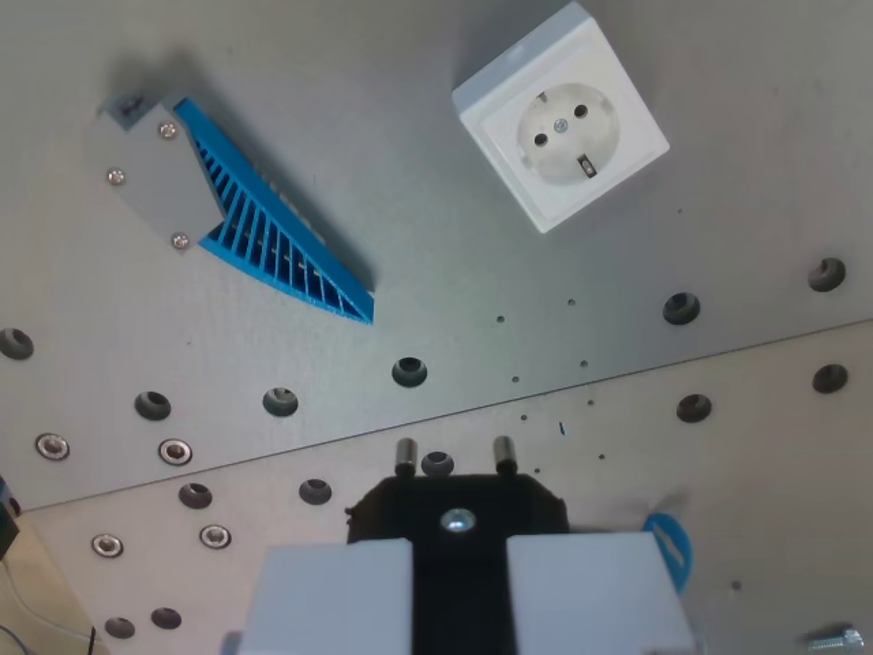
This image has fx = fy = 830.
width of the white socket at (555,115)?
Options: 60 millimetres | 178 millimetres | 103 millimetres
60 millimetres
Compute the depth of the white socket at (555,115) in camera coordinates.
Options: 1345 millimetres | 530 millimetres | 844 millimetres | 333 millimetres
333 millimetres
